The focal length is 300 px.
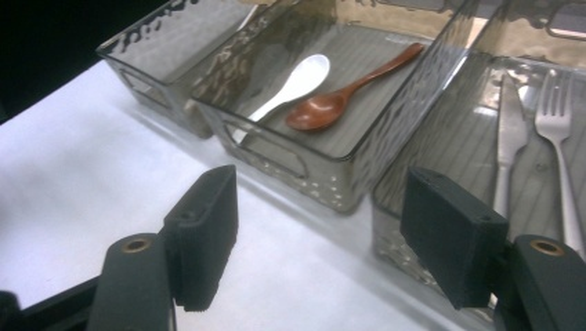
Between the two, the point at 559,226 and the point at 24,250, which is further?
the point at 24,250

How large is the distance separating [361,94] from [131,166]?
0.851ft

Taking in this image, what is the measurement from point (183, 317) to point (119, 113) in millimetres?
286

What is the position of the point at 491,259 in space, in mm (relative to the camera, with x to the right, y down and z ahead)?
(46, 22, 69)

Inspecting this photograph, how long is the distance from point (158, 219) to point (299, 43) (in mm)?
255

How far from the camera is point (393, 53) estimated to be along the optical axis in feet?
1.146

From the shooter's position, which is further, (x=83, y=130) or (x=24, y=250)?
(x=83, y=130)

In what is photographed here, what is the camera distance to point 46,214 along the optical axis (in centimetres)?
30.8

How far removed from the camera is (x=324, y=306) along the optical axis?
20.5cm

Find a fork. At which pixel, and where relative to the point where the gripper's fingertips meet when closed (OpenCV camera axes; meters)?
(559,148), offset (0.203, -0.020, 0.125)

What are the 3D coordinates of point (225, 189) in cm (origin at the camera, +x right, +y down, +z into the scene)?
(-1.9, 0.7, 8.5)

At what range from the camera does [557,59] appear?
0.289 m

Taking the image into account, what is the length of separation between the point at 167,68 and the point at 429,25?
0.338 meters

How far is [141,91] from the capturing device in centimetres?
35.0

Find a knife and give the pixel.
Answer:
(509, 141)

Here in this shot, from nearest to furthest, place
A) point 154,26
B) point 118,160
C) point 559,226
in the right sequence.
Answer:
1. point 559,226
2. point 118,160
3. point 154,26

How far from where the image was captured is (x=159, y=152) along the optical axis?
0.330 m

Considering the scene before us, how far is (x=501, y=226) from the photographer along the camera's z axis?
0.066 meters

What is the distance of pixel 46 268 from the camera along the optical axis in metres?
0.269
